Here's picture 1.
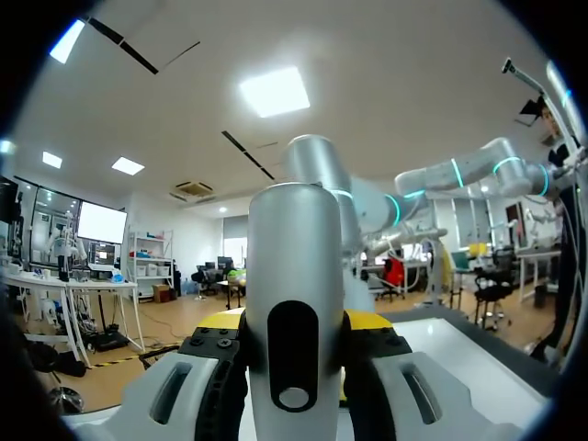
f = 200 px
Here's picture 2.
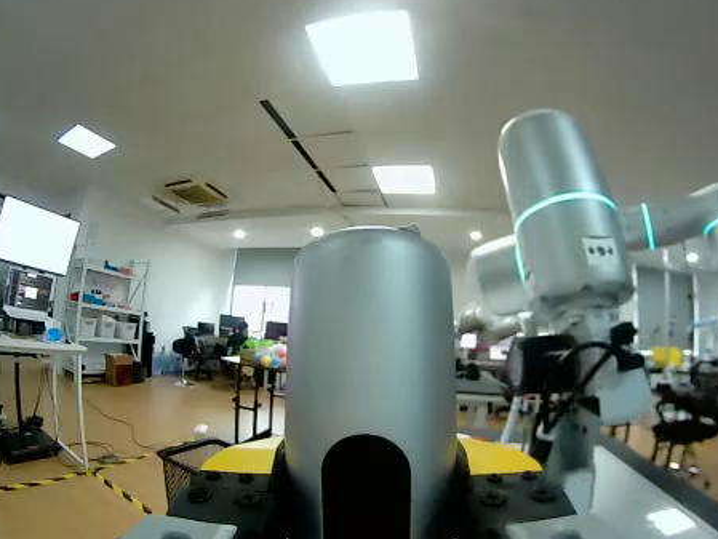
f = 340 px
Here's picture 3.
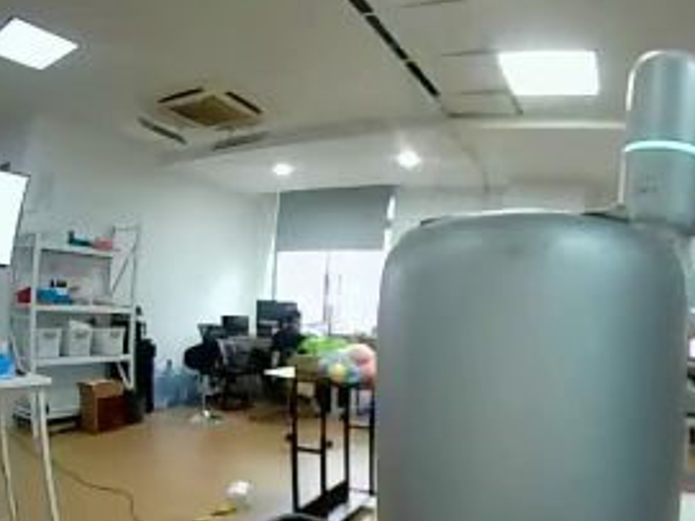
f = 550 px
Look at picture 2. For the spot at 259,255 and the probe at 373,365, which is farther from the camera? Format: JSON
{"value": "spot at 259,255"}
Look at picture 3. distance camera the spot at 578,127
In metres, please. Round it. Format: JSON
{"value_m": 3.9}
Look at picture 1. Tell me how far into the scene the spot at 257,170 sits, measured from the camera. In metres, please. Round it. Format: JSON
{"value_m": 3.4}
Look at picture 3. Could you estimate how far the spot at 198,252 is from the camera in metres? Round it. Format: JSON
{"value_m": 5.7}
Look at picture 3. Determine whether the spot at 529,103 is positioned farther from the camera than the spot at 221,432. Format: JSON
{"value": false}
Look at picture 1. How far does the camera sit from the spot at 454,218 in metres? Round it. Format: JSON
{"value_m": 4.1}
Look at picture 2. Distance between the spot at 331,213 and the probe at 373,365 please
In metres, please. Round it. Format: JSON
{"value_m": 4.4}
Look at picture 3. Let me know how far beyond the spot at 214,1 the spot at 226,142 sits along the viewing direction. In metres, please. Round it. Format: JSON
{"value_m": 2.3}
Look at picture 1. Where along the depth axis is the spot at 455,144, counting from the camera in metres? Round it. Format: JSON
{"value_m": 2.3}
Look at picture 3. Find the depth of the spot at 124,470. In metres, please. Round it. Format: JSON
{"value_m": 3.1}
